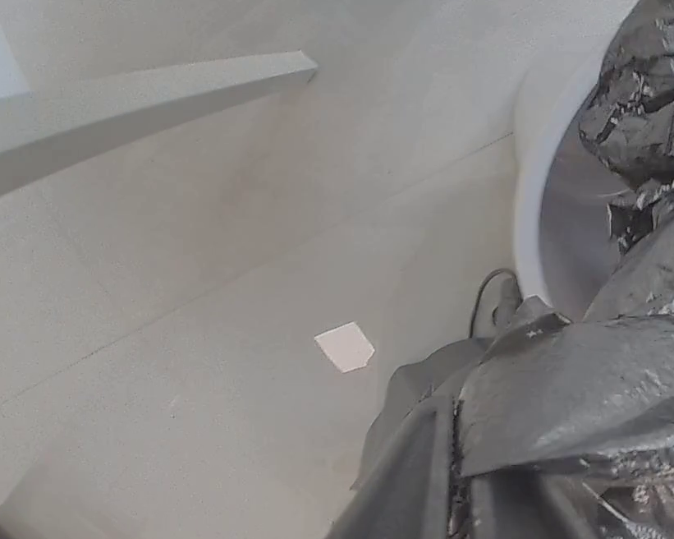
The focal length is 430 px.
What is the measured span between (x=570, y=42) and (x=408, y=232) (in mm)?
260

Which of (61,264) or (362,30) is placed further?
(61,264)

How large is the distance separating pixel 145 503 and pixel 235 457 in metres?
0.454

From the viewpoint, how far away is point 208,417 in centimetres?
72.9

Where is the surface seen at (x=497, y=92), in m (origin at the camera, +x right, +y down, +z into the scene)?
(0.148, -0.166, 0.359)

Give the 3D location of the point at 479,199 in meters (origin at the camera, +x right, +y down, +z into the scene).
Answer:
(0.145, -0.070, 0.418)

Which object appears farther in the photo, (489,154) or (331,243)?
(331,243)

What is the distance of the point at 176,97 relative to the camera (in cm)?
20.9

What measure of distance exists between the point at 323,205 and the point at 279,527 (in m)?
0.754

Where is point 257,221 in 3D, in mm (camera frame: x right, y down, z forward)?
(-94, -54, 505)

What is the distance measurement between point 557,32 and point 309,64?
24.0cm

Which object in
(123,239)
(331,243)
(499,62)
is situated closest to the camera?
(499,62)

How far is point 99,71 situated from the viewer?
47.1cm

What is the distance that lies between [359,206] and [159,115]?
0.278m

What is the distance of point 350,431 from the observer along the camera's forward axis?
65.2 centimetres

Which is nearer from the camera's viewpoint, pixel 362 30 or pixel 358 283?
pixel 362 30

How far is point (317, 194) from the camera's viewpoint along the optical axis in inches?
18.33

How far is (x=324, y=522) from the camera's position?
2.700ft

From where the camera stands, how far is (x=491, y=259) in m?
0.448

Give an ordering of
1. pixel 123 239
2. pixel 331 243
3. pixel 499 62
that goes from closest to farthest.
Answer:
pixel 499 62 → pixel 331 243 → pixel 123 239

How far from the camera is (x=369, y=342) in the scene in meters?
0.551

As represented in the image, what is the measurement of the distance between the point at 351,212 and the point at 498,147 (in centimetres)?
17.3

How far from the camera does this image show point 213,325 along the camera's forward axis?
612mm
